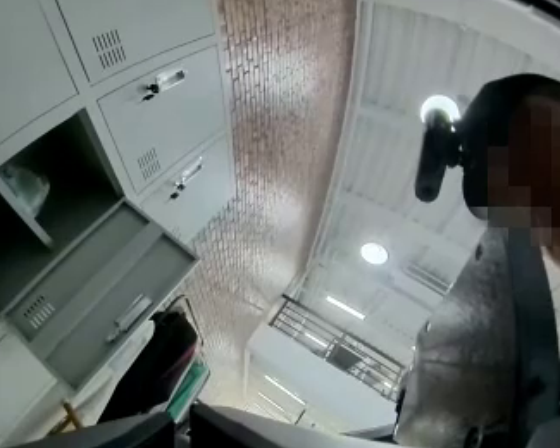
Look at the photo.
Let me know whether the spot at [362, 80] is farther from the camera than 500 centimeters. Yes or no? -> no
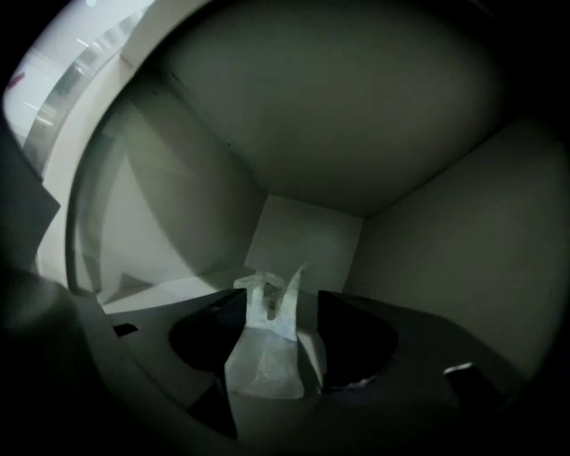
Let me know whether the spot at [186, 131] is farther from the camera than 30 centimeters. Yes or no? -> no
